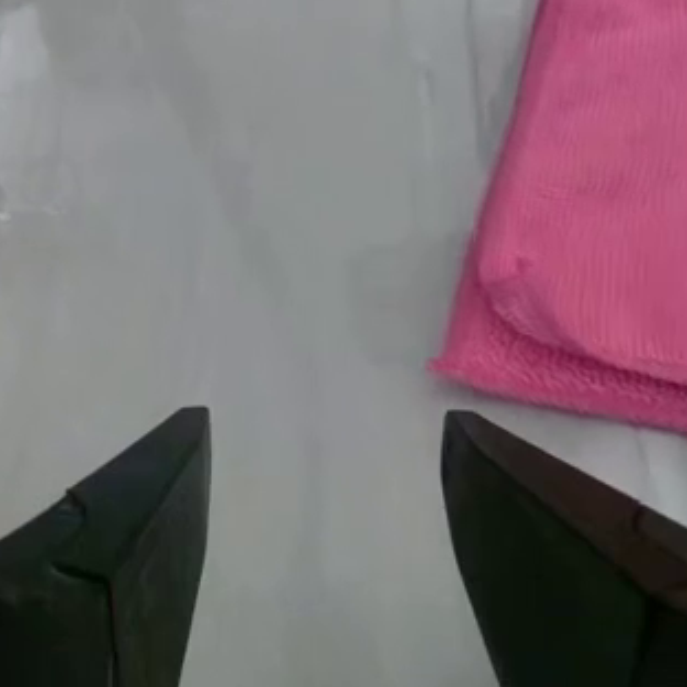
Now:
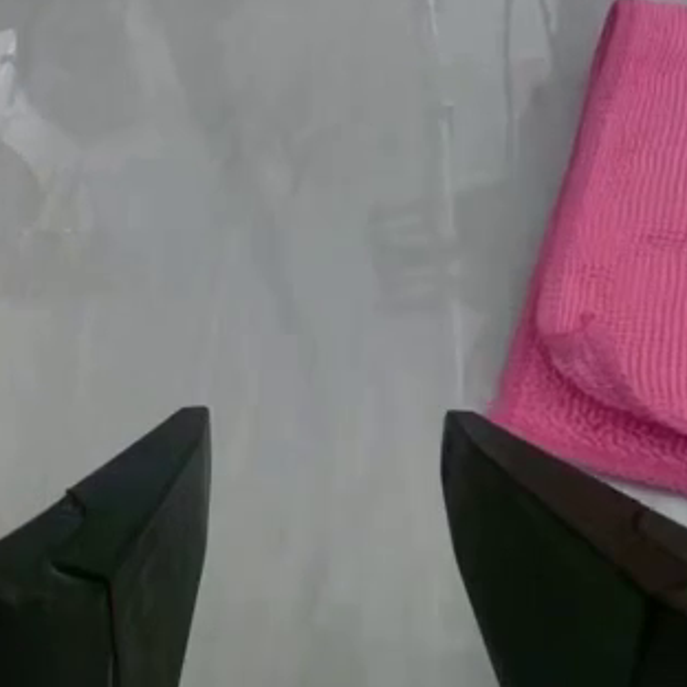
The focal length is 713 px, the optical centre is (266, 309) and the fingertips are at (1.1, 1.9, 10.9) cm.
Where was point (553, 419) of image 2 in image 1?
[495, 359]
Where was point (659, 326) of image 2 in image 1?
[591, 268]
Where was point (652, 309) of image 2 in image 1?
[585, 252]
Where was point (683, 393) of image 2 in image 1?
[611, 328]
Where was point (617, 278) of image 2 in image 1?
[553, 225]
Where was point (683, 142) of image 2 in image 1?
[616, 93]
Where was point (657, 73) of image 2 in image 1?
[591, 29]
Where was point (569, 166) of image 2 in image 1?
[511, 120]
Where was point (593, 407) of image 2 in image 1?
[530, 346]
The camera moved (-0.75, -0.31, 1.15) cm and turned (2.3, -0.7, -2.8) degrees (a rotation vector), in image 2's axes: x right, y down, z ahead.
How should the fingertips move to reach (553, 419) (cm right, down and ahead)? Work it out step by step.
In image 1: (495, 359)
Lens distortion: small
Corrected for the turn = (495, 359) rotated by (-2.3, 0.7, 2.8) degrees = (502, 400)
Parallax in x = 502 - 553 = -51 px
Pixels from centre = 502 - 266 = 236 px
Depth = (focal length · move right - pixels from centre · move ahead) / parallax = (713 · (-0.75) - 236 · 1.15) / (-51) = (-534.75 - 271.4) / (-51) = -806.15 / (-51) = 15.8 cm
Right of the camera = (x - centre x) · depth / focal length = (553 - 266) · 15.8 / 713 = 6.4 cm
Down from the camera = (y - centre y) · depth / focal length = (419 - 309) · 15.8 / 713 = 2.4 cm
From the fingertips = (right, down, depth) - fingertips = (6.4, 2.4, 15.8) - (1.1, 1.9, 10.9) = (5.3, 0.5, 4.9) cm
Between the fingers? no
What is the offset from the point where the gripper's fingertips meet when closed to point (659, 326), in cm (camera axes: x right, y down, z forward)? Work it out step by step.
In image 1: (591, 268)
Lens distortion: small
Corrected for the turn = (591, 268) rotated by (-2.3, 0.7, 2.8) degrees = (602, 313)
Parallax in x = 602 - 659 = -57 px
Pixels from centre = 602 - 266 = 336 px
Depth = (focal length · move right - pixels from centre · move ahead) / parallax = (713 · (-0.75) - 336 · 1.15) / (-57) = (-534.75 - 386.4) / (-57) = -921.15 / (-57) = 16.2 cm
Right of the camera = (x - centre x) · depth / focal length = (659 - 266) · 16.2 / 713 = 8.9 cm
Down from the camera = (y - centre y) · depth / focal length = (326 - 309) · 16.2 / 713 = 0.4 cm
From the fingertips = (right, down, depth) - fingertips = (8.9, 0.4, 16.2) - (1.1, 1.9, 10.9) = (7.8, -1.5, 5.3) cm
Between the fingers? no
